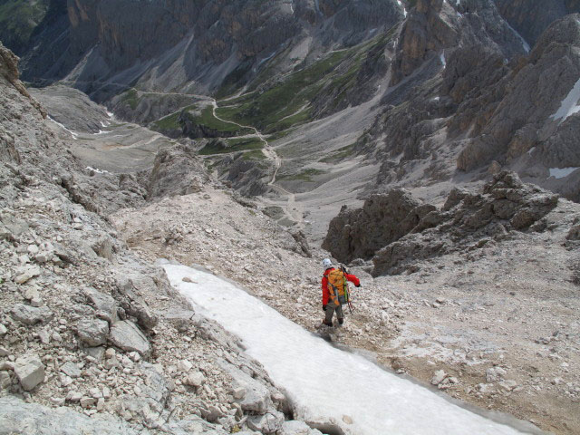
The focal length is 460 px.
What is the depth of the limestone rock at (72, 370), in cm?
716.4
